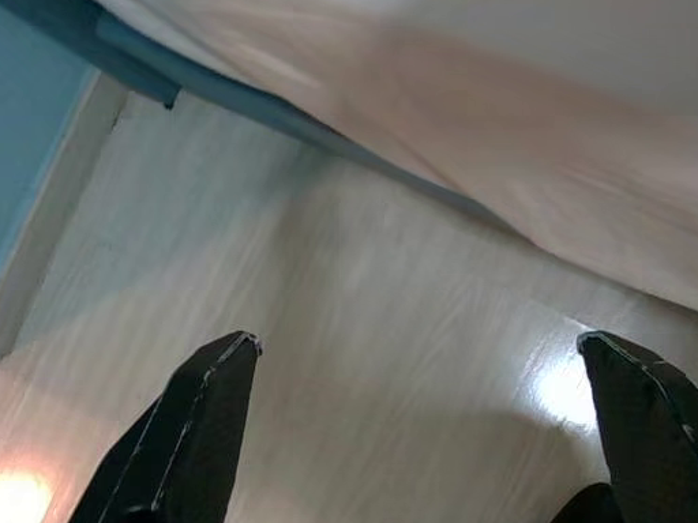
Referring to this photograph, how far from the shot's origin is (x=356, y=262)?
67.8 centimetres

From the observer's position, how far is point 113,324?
2.411 feet

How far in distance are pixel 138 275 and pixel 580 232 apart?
574 mm

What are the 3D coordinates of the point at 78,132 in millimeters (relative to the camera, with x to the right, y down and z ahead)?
(-346, -165, 734)

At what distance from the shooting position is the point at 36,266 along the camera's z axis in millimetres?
761

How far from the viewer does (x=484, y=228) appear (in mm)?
652

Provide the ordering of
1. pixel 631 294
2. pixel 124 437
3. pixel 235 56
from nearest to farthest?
pixel 124 437 < pixel 235 56 < pixel 631 294

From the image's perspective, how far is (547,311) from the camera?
2.029 ft

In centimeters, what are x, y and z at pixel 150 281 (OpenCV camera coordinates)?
(-25.5, 2.6, 73.3)

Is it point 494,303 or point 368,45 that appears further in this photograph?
point 494,303

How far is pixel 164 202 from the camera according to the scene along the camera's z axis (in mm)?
746

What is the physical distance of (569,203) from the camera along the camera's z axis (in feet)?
1.06

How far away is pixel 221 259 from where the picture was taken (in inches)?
28.23

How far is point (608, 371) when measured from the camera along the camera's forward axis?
98 millimetres

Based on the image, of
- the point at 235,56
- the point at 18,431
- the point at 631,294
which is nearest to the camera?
the point at 235,56

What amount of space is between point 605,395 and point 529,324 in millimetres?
546

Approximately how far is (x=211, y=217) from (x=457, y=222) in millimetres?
313

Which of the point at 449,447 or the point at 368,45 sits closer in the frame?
the point at 368,45

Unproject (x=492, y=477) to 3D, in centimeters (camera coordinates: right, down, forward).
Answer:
(16.1, 24.1, 60.5)

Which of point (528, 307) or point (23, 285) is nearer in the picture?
point (528, 307)

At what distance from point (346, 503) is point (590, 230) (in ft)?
1.47

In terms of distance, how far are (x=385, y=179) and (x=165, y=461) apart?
633 mm

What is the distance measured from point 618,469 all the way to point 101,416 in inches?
29.09
